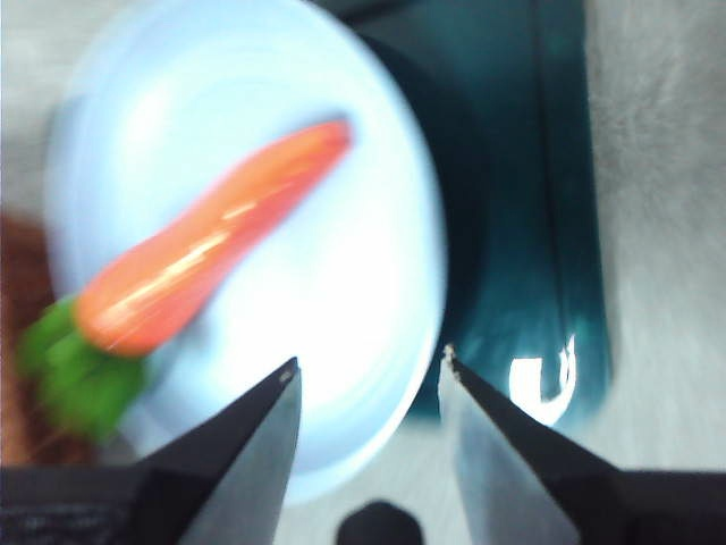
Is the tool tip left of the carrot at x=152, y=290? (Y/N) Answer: N
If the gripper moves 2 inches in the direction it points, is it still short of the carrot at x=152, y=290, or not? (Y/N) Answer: Y
